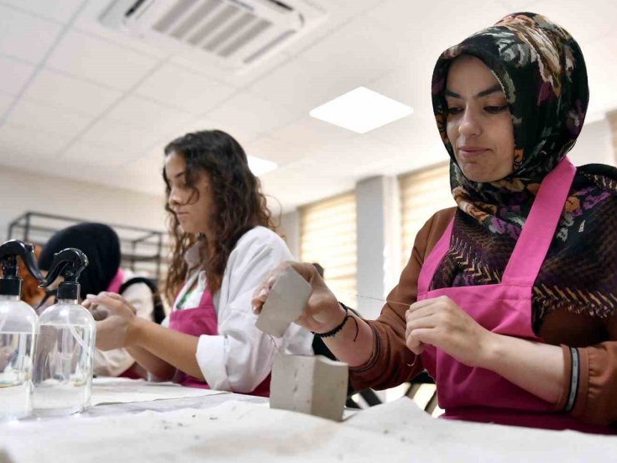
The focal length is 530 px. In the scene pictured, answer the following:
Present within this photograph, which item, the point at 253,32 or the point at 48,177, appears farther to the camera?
the point at 48,177

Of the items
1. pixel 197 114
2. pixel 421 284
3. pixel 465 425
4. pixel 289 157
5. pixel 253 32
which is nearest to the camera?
pixel 465 425

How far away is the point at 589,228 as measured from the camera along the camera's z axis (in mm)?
763

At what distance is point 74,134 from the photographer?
4247 millimetres

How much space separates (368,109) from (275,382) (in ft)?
10.6

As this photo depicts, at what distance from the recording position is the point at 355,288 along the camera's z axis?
17.5 feet

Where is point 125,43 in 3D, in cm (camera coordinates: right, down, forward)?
(-99, -102, 295)

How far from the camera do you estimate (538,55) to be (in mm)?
876

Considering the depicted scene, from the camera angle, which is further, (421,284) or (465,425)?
(421,284)

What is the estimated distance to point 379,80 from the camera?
10.8ft

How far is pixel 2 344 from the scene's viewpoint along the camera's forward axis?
709mm

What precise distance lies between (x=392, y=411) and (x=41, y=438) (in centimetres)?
37

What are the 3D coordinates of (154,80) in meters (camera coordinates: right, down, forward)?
(-0.95, -0.93, 3.35)

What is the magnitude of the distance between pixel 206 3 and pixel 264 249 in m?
1.72

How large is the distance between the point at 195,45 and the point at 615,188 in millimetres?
2549

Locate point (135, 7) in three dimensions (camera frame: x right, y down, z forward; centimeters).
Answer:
(-84, -109, 263)

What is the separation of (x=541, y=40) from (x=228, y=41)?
2.25 meters

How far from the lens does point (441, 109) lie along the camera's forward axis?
1044mm

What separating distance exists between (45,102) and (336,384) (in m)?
3.71

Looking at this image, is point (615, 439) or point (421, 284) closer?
point (615, 439)

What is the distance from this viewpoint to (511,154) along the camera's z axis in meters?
0.89

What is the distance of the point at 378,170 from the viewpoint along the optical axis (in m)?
4.98

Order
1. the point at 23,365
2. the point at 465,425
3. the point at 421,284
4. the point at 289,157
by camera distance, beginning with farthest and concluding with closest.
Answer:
1. the point at 289,157
2. the point at 421,284
3. the point at 23,365
4. the point at 465,425
